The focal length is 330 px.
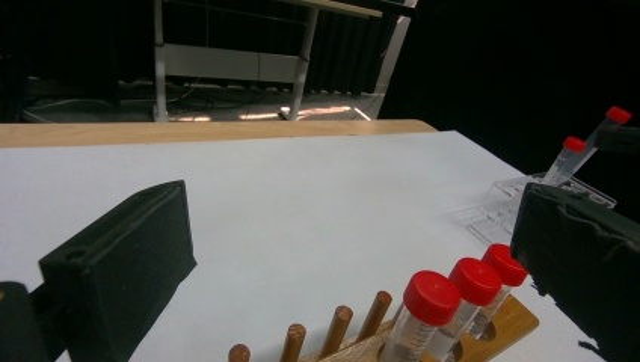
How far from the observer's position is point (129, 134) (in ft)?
1.443

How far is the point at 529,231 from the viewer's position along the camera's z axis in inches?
3.18

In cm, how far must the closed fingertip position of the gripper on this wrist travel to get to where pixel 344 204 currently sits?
28.6

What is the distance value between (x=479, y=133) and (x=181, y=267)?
1406 millimetres

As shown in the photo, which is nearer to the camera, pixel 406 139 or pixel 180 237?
pixel 180 237

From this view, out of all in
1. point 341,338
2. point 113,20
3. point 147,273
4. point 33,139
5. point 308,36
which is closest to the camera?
point 147,273

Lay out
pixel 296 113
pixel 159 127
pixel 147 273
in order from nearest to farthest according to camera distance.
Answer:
pixel 147 273
pixel 159 127
pixel 296 113

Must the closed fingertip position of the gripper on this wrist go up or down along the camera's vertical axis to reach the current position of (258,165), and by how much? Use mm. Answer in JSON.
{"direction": "up", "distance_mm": 27}

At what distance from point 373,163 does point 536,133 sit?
880mm

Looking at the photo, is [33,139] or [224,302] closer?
[224,302]

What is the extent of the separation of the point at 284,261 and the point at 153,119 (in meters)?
1.662

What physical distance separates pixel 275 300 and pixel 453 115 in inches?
53.60

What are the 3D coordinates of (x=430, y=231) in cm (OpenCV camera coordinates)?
(13.4, 6.0, 39.1)

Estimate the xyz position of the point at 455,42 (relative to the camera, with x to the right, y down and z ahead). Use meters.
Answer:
(0.566, -0.576, 1.353)

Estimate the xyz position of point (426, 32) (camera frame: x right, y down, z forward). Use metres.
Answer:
(0.481, -0.668, 1.458)

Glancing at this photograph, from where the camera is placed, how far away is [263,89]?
2372 mm

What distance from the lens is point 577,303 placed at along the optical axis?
0.224 feet

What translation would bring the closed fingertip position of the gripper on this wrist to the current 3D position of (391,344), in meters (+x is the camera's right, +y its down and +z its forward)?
(0.024, 0.072, 0.045)

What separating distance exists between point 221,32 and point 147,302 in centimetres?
209.2

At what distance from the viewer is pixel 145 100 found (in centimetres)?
184.6

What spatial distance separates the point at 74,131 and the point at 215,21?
1662 mm

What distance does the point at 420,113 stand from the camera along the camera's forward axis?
5.264 feet

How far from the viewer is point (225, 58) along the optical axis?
168.2cm

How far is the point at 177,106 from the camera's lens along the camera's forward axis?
1.851 metres

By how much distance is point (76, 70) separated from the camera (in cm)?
150.3

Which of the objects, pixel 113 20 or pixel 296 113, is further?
pixel 296 113

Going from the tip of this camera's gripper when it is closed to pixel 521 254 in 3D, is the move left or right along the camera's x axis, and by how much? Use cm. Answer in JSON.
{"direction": "right", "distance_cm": 4.1}
